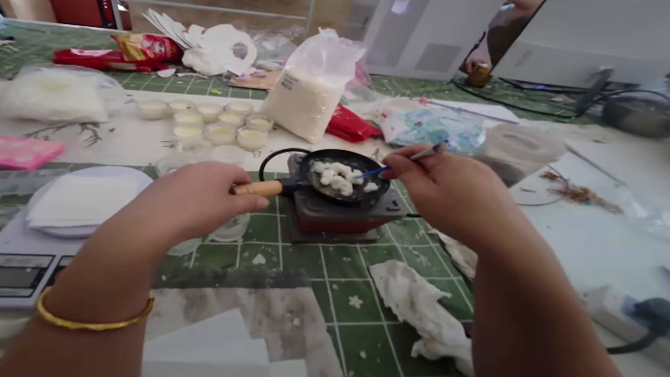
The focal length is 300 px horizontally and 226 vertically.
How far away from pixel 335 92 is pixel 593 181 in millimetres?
537

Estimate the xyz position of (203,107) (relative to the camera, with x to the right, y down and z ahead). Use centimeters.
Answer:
(-24.6, -19.8, 51.1)

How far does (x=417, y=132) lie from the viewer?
1.903ft

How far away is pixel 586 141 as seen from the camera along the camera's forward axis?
33.98 inches

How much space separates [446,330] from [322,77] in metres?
0.442

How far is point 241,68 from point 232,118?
1.139ft

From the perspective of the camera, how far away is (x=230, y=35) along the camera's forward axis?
2.514 feet

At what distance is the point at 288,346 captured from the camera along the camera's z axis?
0.316m

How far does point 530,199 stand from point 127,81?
85.1 centimetres

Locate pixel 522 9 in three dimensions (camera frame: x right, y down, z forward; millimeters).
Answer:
(901, -1134, 1401)

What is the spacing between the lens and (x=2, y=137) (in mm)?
369

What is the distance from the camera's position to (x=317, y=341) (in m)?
0.325

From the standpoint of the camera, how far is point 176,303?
30.6 cm

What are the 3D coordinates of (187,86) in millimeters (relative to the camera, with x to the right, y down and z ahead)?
(-348, -317, 627)

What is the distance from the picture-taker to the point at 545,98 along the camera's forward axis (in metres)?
1.095

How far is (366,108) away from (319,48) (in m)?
0.294

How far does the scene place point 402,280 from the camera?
39.7cm

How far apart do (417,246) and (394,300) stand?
9.8 cm
